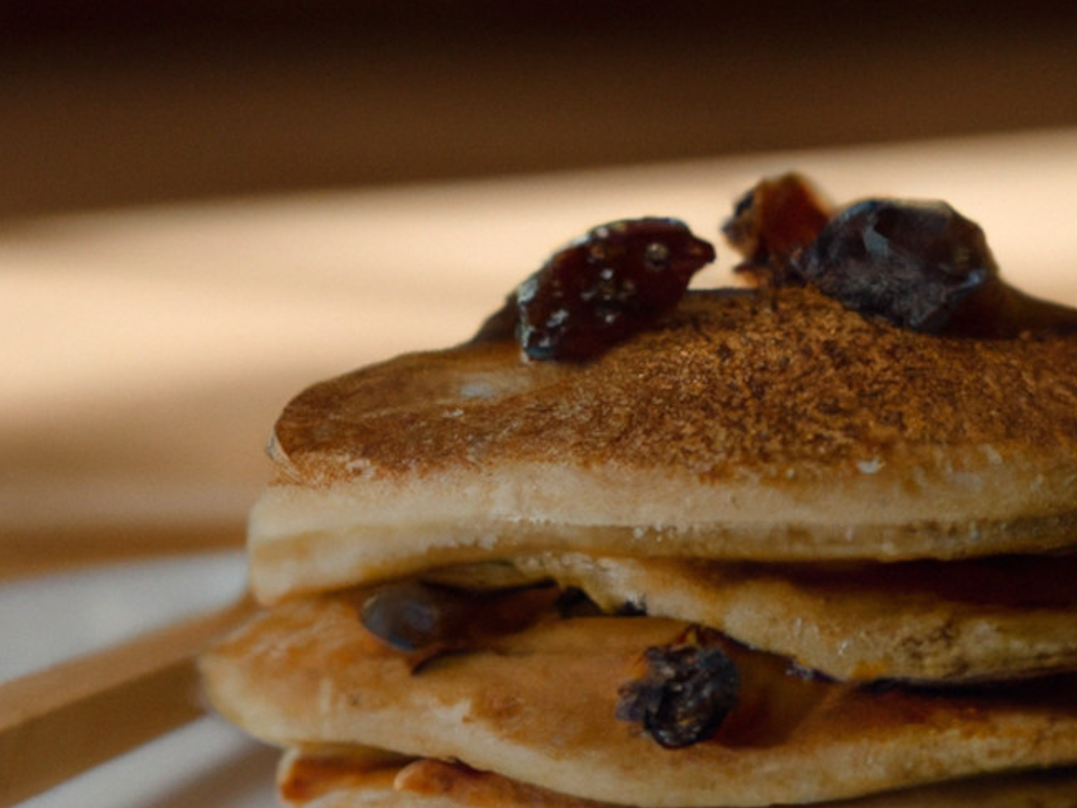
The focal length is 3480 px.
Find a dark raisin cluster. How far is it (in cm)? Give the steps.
Pixel: (872, 257)
Endpoints: (730, 217), (1006, 295)
Span in pixels = sqrt((1006 - 730)^2 + (295 - 217)^2) = 287 px
Real span ≈ 2.4 cm
Depth = focal length * real span / span in pixels = 3480 * 2.4 / 287 = 29.1 cm
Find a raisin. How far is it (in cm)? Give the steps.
Pixel: (604, 288)
Endpoints: (478, 338), (700, 237)
Span in pixels = sqrt((700 - 478)^2 + (338 - 237)^2) = 244 px
Real span ≈ 2.1 cm
Depth = focal length * real span / span in pixels = 3480 * 2.1 / 244 = 30.0 cm
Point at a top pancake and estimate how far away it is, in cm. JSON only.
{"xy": [773, 446], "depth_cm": 27.1}
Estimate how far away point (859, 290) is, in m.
0.295
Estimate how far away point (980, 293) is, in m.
0.291
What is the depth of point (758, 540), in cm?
26.9
